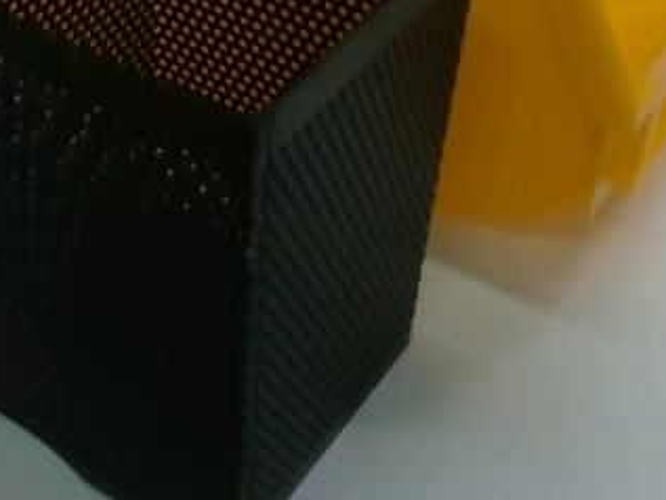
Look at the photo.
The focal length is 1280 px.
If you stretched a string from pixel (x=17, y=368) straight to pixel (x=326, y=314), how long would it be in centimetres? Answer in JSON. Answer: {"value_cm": 6}
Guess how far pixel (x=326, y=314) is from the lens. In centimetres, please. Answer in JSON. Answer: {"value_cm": 23}
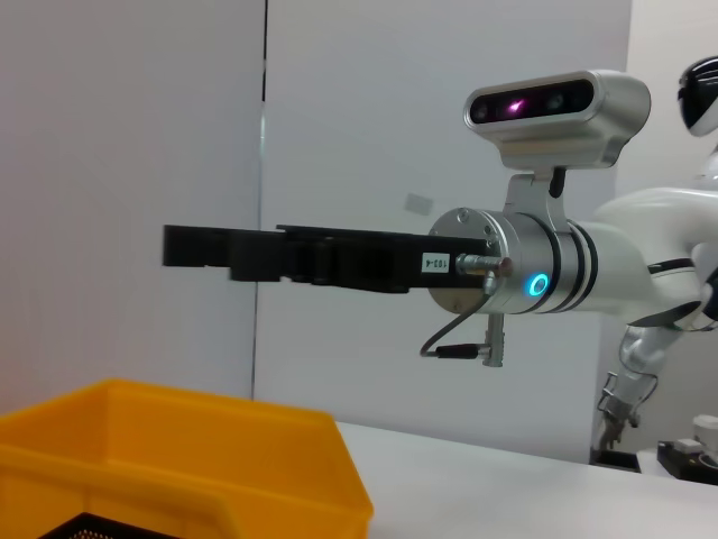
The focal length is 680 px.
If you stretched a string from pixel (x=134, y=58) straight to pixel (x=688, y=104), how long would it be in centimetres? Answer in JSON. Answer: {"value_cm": 171}
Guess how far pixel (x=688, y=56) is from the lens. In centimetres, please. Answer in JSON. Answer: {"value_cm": 234}
